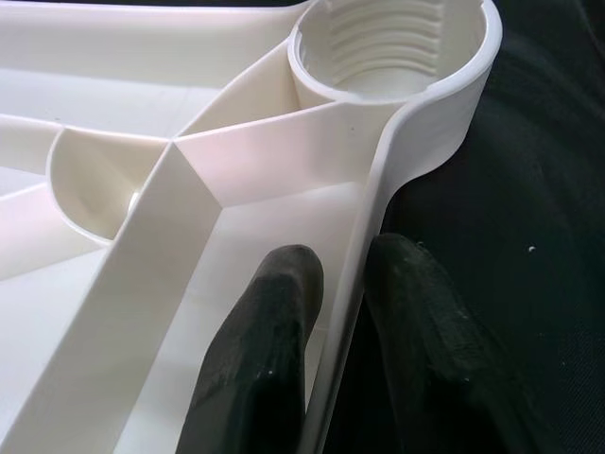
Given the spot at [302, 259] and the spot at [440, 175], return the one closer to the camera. spot at [302, 259]
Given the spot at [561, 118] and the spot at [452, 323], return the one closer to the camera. spot at [452, 323]
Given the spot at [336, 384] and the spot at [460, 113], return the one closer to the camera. spot at [336, 384]
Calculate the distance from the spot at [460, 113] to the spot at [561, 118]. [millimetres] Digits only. 50
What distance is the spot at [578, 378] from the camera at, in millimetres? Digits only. 96
